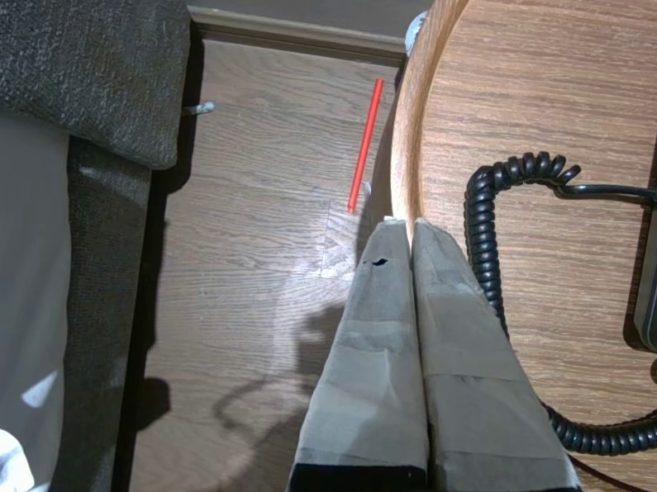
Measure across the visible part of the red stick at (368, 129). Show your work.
Real span ≈ 24.0 cm
Opposite edges: (349, 212), (380, 79)
Span in pixels = √((380 − 349)² + (212 − 79)²) = 137 px
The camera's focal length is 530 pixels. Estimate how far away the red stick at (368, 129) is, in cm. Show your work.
Distance from the camera = focal length × real span ÷ span in pixels = 530 × 24.0 ÷ 137 = 92.8 cm
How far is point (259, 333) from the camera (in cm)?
88.1
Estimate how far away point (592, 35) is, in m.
0.297
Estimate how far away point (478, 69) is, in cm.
29.6
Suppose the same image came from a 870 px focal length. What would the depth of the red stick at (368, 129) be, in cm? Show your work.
Distance from the camera = focal length × real span ÷ span in pixels = 870 × 24.0 ÷ 137 = 152.4 cm
